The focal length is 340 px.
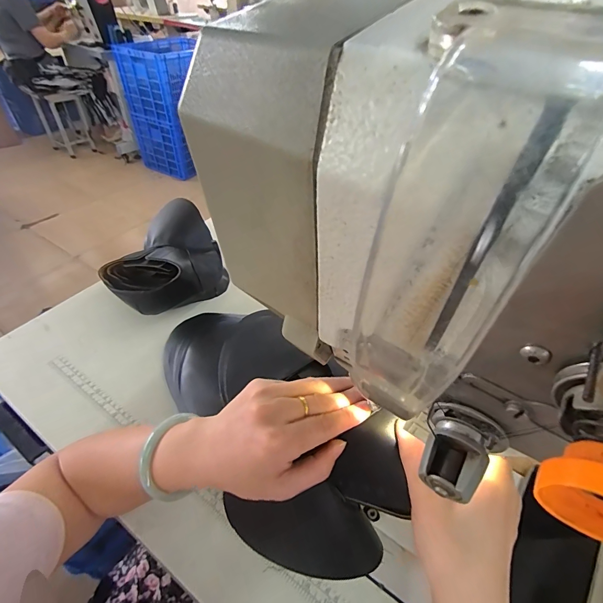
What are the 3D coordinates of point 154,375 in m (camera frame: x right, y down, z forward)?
(-0.213, 0.107, 0.494)

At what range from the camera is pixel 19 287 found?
70.55 inches

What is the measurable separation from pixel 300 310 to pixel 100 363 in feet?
1.500

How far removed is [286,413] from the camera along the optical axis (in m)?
0.237

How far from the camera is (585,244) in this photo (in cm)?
6.8

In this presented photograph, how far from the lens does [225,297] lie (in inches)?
24.30

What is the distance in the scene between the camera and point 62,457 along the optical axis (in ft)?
1.079

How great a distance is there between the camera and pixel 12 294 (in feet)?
5.797

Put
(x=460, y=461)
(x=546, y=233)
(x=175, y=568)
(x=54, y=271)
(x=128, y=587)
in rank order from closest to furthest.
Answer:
(x=546, y=233)
(x=460, y=461)
(x=175, y=568)
(x=128, y=587)
(x=54, y=271)

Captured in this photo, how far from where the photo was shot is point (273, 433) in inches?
8.63

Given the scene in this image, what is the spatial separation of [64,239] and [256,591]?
239.4cm

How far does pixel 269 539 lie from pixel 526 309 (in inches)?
12.69

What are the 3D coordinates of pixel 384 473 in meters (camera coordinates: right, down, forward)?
(0.062, 0.128, 0.254)

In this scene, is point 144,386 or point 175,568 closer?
point 175,568

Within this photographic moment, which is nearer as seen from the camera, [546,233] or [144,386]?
[546,233]

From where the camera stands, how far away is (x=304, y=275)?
142mm

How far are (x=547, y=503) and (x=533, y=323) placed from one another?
4.2 centimetres

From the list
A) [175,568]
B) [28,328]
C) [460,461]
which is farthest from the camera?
[28,328]

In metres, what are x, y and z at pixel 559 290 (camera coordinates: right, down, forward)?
(0.058, -0.003, 0.077)

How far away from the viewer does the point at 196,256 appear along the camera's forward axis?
58.2 cm

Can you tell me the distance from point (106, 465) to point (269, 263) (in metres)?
0.267

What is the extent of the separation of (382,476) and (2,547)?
0.919ft

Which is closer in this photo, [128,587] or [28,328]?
[128,587]
